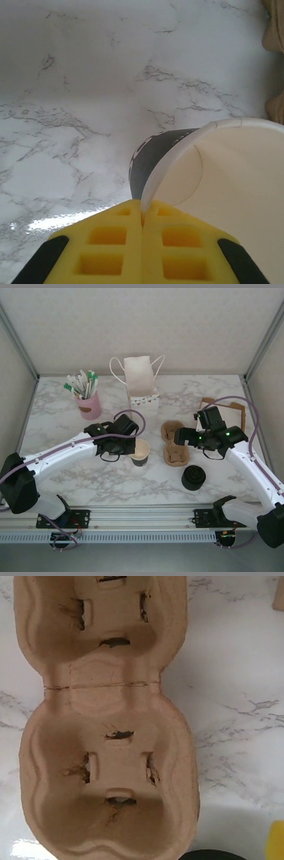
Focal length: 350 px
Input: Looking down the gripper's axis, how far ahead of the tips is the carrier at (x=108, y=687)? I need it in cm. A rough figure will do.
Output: 11 centimeters
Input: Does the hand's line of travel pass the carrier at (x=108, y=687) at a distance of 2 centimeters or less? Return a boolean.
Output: True
